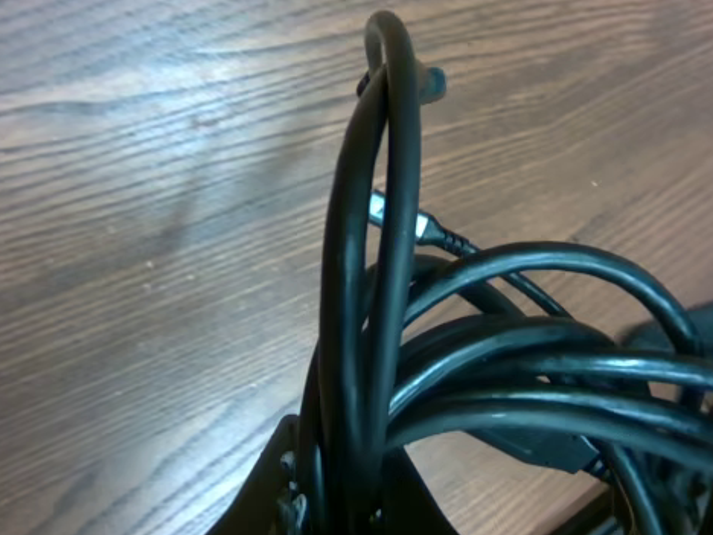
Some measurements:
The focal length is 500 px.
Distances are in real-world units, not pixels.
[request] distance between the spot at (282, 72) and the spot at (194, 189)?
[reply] 7.2 centimeters
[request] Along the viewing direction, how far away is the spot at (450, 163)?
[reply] 28.9 centimeters
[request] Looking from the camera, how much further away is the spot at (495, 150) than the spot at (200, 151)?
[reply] 7.1 centimeters
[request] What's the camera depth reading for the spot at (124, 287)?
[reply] 22.3 centimeters
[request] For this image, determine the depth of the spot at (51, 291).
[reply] 21.1 centimeters
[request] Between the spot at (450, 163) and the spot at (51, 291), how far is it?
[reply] 21.4 centimeters
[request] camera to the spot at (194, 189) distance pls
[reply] 23.1 centimeters
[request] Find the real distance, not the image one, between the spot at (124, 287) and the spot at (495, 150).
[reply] 22.0 centimeters
